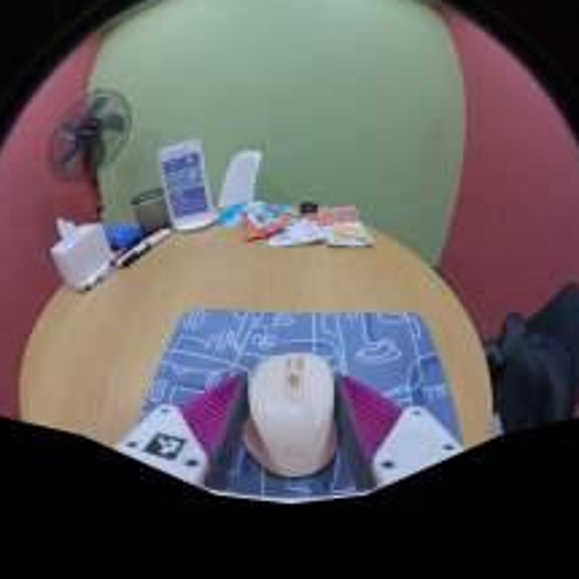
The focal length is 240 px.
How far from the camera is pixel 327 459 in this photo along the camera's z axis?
0.451 ft

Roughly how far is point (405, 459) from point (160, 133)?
1457 millimetres

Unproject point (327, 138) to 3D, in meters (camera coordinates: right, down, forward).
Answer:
(0.191, -0.770, 1.014)

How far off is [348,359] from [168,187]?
0.473 metres

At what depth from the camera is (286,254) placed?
38.4cm

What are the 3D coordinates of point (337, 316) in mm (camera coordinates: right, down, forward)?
(57, 31, 271)

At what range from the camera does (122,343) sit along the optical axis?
241mm

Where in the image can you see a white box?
[84, 251]

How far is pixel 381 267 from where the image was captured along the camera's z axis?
0.350m

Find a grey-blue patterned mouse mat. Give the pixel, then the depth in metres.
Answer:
[327,335], 0.250 metres

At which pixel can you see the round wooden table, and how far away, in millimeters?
(152, 313), 284 millimeters

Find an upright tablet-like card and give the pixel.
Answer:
[187, 179]

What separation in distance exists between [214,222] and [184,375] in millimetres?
380

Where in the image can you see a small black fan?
[92, 130]

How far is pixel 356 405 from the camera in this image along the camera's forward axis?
0.379 ft

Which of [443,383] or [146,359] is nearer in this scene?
[443,383]

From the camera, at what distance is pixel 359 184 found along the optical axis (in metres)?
1.182

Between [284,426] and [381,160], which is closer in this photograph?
[284,426]

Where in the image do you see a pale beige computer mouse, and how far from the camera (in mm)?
(289, 416), 131 mm

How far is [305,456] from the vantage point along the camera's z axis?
131 mm

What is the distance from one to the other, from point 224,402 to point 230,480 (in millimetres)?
88

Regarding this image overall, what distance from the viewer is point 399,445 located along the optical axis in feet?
0.232

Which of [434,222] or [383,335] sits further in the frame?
[434,222]
